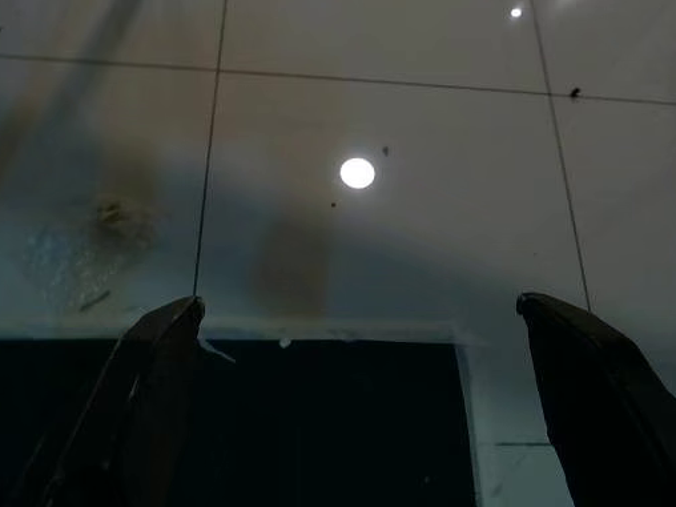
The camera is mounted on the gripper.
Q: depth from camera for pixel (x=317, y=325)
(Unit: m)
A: 0.768 metres.
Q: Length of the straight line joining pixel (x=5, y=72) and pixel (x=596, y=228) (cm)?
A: 97.8 centimetres.
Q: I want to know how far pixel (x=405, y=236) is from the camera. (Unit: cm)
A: 83.1 centimetres.
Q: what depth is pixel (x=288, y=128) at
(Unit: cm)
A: 86.9 centimetres.
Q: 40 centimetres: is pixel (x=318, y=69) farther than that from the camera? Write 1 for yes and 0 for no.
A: 1
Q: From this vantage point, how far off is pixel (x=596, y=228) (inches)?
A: 34.3 inches.
